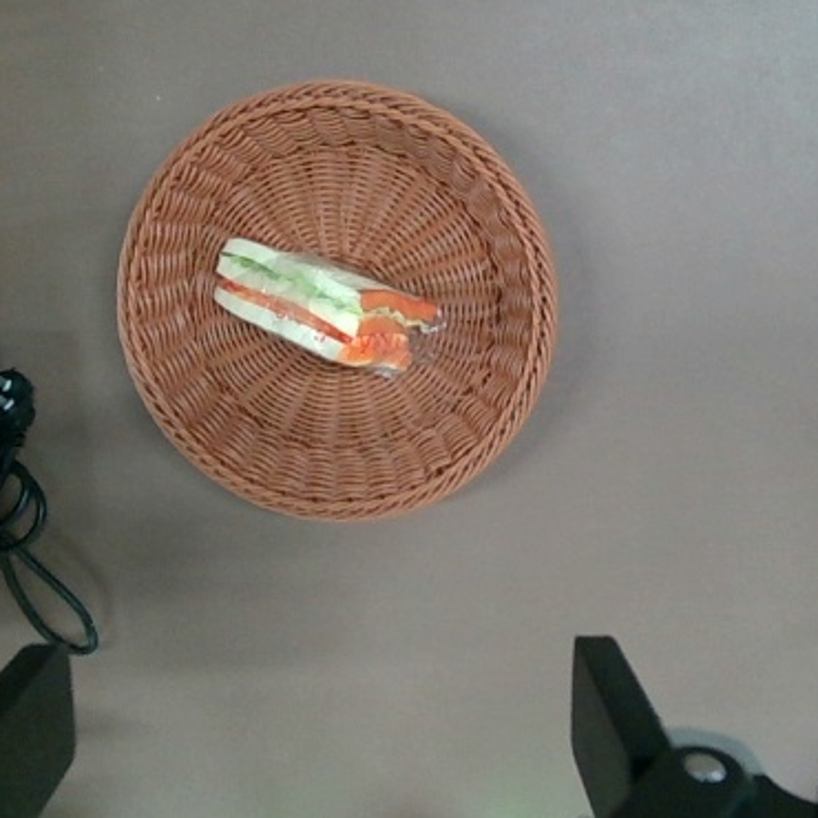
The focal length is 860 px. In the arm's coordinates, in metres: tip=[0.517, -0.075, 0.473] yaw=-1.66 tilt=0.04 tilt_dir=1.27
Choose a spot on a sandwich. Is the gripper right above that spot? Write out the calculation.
Sandwich: pixel (330, 310)
Where the gripper would land: (445, 333)
Error right in the picture ≈ -0.073 m
Error up in the picture ≈ 0.022 m
Picture right, in the arm's axes = (cos(yaw), sin(yaw)) = (cos(-1.66), sin(-1.66)) = (-0.089, -0.996)
Picture up, in the arm's axes = (-sin(yaw), cos(yaw)) = (0.996, -0.089)
Move = error right × picture right + error up × picture up = -0.073 × (-0.089, -0.996) + 0.022 × (0.996, -0.089) = (0.028, 0.071) m
Goal = tip + move = (0.517, -0.075) + (0.028, 0.071) = (0.545, -0.004) m
Distance to move = √(0.028² + 0.071²) = 0.076 m
Lined up (within 0.02 m)? 0.076 ≥ 0.02, so no
